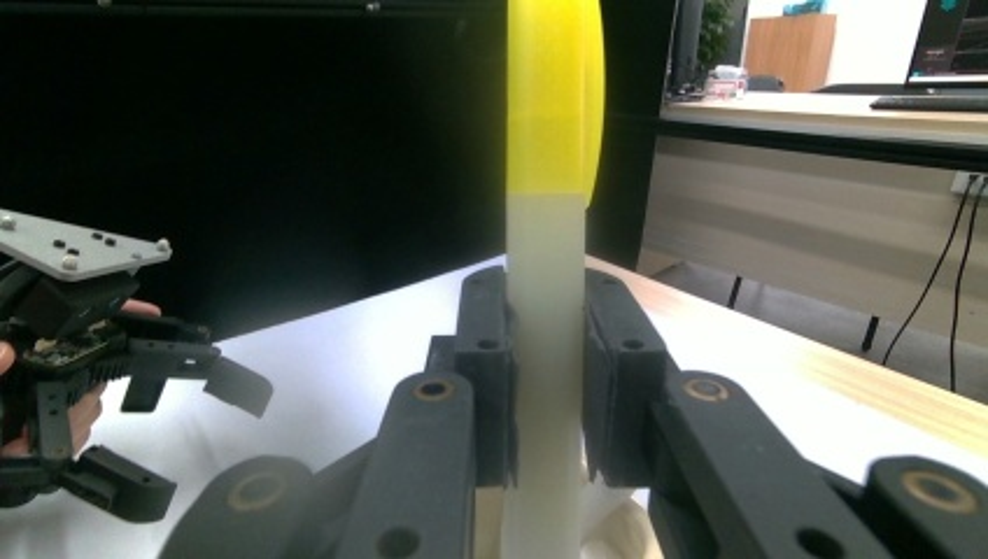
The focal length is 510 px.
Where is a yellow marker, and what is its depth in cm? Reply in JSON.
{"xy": [539, 494], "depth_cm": 9.1}
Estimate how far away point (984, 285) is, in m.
1.097
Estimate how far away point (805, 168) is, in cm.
131.9
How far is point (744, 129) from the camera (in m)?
1.064
